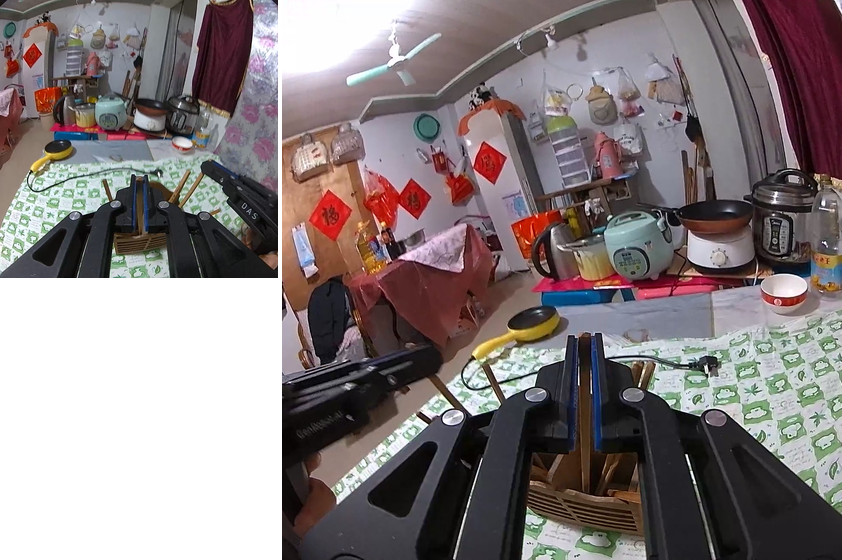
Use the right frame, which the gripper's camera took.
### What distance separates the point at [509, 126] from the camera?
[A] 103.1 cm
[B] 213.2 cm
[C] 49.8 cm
[B]

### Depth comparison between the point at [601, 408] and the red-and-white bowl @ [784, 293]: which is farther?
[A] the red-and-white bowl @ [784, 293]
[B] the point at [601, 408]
[A]

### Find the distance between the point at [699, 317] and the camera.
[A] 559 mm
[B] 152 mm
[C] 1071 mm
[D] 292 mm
[A]

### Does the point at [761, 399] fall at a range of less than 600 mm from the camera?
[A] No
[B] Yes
[B]

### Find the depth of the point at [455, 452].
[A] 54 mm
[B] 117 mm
[A]

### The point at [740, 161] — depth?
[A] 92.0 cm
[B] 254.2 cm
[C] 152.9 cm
[C]

